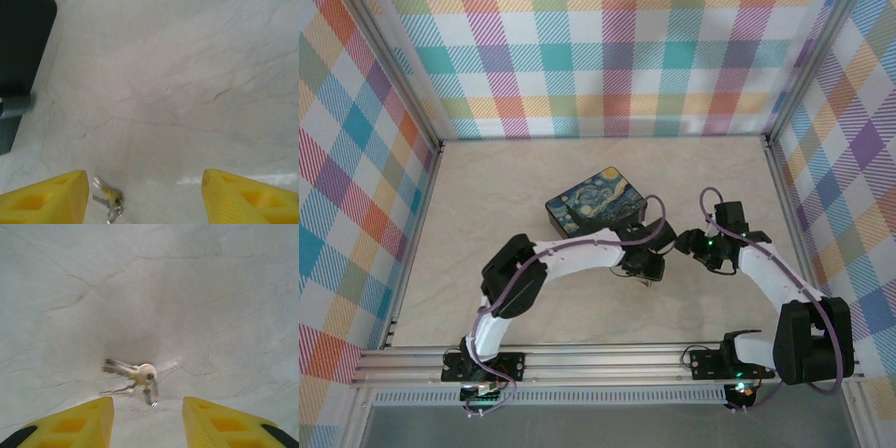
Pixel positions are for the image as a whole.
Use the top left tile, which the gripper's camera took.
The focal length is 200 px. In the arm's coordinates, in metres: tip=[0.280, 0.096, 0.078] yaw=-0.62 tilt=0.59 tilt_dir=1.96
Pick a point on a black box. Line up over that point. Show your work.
Black box: at (9, 46)
Spot straight below the gripper: (189, 136)
Gap right in the picture: about -0.156 m
Gap up in the picture: about 0.074 m
Picture right, in the arm's axes = (cos(yaw), sin(yaw)) = (cos(-0.62), sin(-0.62)) = (0.814, -0.581)
Picture up, in the arm's axes = (-sin(yaw), cos(yaw)) = (0.581, 0.814)
Move = gap right * picture right + gap up * picture up = -0.156 * (0.814, -0.581) + 0.074 * (0.581, 0.814) = (-0.084, 0.151) m
New position = tip + move = (0.280, 0.096) + (-0.084, 0.151) = (0.196, 0.247) m
Distance to move = sqrt((-0.084)^2 + 0.151^2) = 0.173 m
Already lined up (within 0.02 m)? 0.173 >= 0.02, so no
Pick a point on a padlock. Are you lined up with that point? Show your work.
Padlock: at (10, 106)
Spot straight below the gripper: (189, 136)
Gap right in the picture: about -0.189 m
Gap up in the picture: about 0.014 m
Picture right, in the arm's axes = (cos(yaw), sin(yaw)) = (cos(-0.62), sin(-0.62)) = (0.814, -0.581)
Picture up, in the arm's axes = (-sin(yaw), cos(yaw)) = (0.581, 0.814)
Move = gap right * picture right + gap up * picture up = -0.189 * (0.814, -0.581) + 0.014 * (0.581, 0.814) = (-0.146, 0.121) m
New position = tip + move = (0.280, 0.096) + (-0.146, 0.121) = (0.134, 0.217) m
Distance to move = sqrt((-0.146)^2 + 0.121^2) = 0.190 m
Lined up (within 0.02 m)? 0.190 >= 0.02, so no
